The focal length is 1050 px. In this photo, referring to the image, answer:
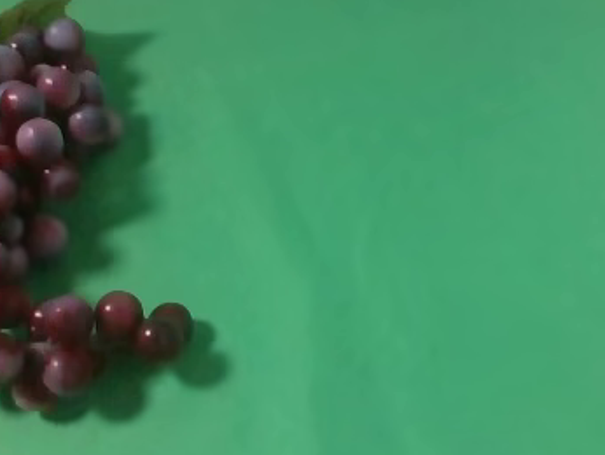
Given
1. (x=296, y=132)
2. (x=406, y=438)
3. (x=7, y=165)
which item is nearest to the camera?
(x=406, y=438)

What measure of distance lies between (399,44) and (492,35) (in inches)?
1.82

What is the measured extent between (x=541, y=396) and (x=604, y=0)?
0.782ft

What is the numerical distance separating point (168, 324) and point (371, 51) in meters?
0.197

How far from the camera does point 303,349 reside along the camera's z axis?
0.417 meters

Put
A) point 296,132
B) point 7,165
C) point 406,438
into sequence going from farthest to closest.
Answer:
point 296,132 → point 7,165 → point 406,438

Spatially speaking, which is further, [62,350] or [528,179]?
[528,179]

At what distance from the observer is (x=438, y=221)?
1.483 feet

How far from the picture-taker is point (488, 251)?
437 millimetres

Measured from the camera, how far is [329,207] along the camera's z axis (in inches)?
18.35

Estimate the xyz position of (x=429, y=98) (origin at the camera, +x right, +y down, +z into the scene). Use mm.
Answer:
(61, -61, 504)

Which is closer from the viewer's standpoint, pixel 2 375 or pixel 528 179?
pixel 2 375

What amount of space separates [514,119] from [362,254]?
0.104 meters

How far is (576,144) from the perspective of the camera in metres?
0.472

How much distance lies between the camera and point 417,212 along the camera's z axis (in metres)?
0.458

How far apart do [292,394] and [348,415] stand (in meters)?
0.024

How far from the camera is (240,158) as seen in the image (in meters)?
0.494

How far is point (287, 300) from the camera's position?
435 millimetres

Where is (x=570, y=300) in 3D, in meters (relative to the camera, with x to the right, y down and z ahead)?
(0.107, 0.029, 0.415)

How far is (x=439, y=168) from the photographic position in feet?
1.552

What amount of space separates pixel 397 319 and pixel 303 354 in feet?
0.133

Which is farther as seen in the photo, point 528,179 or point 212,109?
point 212,109

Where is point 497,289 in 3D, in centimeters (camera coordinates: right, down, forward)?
(7.9, 2.5, 42.4)
